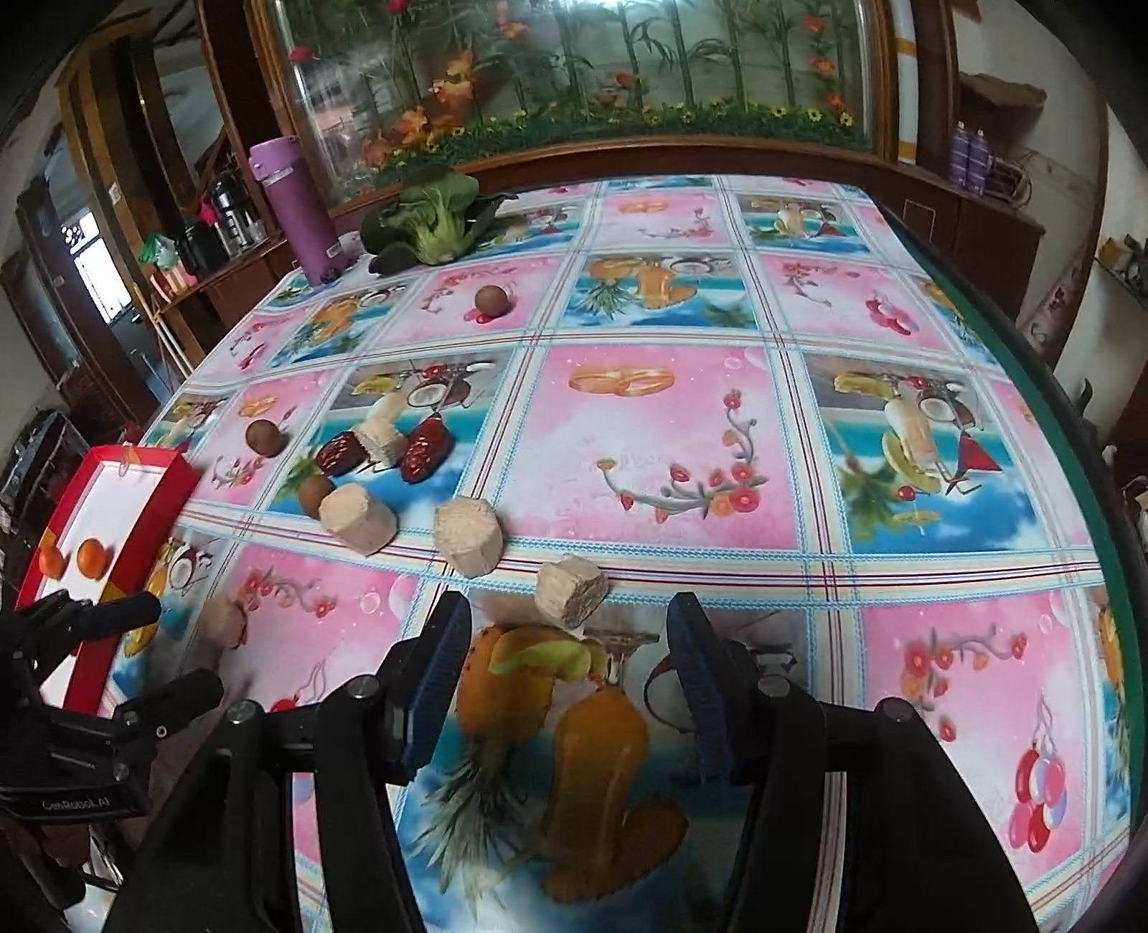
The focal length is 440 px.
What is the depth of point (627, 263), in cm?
31.7
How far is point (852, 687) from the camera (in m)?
0.11
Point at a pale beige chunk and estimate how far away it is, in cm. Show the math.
Pixel: (572, 588)
Edges: (544, 614), (590, 562)
Size in the image = √((590 − 544)² + (614 − 562)²) = 69 px
True size ≈ 2.2 cm
Depth = focal length × true size ÷ size in the image = 440 × 2.2 ÷ 69 = 14.0 cm
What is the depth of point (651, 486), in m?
0.18
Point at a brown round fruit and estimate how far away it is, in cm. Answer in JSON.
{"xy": [316, 487], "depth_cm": 18.5}
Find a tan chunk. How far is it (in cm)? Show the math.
Pixel: (468, 536)
Edges: (454, 498), (481, 575)
Size in the image = √((481 − 454)² + (575 − 498)²) = 82 px
True size ≈ 3.0 cm
Depth = focal length × true size ÷ size in the image = 440 × 3.0 ÷ 82 = 16.1 cm
